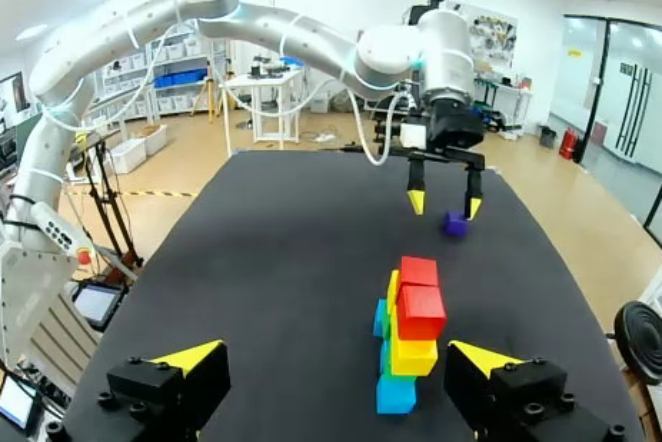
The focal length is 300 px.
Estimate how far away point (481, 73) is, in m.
3.734
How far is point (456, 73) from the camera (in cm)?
41.6
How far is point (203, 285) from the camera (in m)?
0.360
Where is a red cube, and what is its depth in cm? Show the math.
Position in the image: (419, 306)
Edges: (421, 286), (421, 339)
Size in the image = 339 - 286 = 53 px
Physical size ≈ 3.9 cm
Distance = focal length · physical size / size in the image = 300 · 3.9 / 53 = 22.1 cm
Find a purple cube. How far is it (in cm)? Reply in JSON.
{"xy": [455, 222], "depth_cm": 46.8}
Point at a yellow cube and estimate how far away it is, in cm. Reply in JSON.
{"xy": [413, 358], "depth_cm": 20.8}
